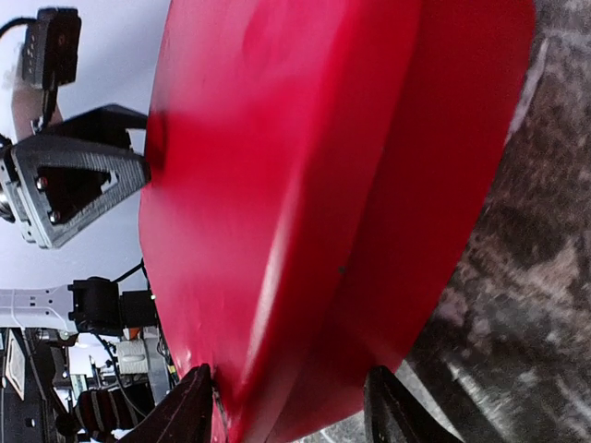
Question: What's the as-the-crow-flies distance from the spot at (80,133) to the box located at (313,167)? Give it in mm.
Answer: Close to 214 mm.

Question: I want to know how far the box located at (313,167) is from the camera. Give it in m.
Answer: Estimated at 0.048 m.

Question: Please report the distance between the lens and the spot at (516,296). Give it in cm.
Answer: The spot at (516,296) sits about 6.8 cm away.

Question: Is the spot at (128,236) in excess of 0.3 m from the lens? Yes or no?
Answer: yes

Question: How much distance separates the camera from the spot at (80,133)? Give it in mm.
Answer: It's 188 mm away.

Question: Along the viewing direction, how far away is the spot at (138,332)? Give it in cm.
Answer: The spot at (138,332) sits about 78.9 cm away.

